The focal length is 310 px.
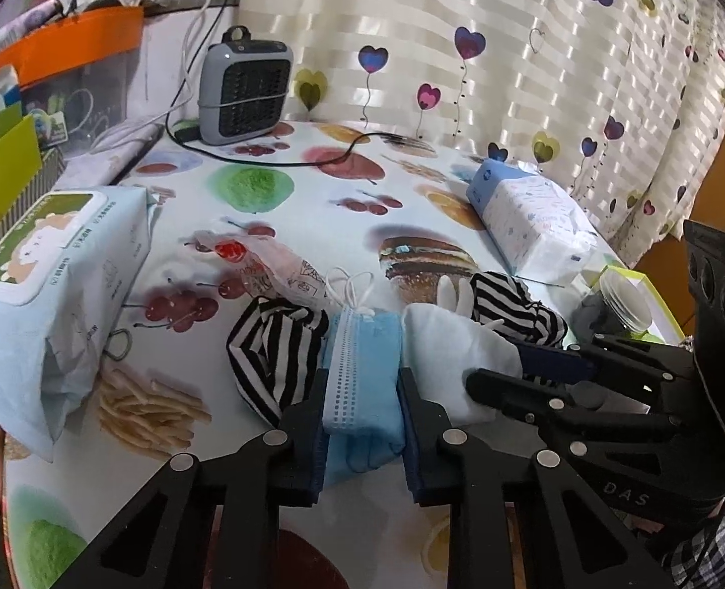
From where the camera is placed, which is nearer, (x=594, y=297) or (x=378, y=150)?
(x=594, y=297)

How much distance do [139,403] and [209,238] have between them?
0.432 ft

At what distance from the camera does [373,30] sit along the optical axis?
0.336m

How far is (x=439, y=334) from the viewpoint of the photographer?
0.147 meters

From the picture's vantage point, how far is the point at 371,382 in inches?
4.08

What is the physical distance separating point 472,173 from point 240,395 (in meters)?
0.439

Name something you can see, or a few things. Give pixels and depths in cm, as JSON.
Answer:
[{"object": "tissue pack", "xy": [528, 223], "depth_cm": 24.0}, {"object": "table", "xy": [311, 198], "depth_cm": 27.4}]

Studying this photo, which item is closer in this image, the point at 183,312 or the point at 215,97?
the point at 183,312

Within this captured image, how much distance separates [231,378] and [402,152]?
39.1 centimetres

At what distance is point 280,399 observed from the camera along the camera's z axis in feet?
0.422

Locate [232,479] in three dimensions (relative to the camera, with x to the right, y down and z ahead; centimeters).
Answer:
(-3.1, 4.4, 5.9)

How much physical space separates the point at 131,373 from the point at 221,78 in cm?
29.5

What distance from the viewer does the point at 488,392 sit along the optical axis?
0.133 metres

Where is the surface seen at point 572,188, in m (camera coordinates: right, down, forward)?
(0.495, -0.250, 0.578)

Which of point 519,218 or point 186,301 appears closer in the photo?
point 186,301

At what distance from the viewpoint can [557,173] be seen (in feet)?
1.883

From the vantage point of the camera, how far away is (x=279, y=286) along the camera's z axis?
14.3 centimetres

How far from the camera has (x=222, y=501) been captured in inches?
2.44
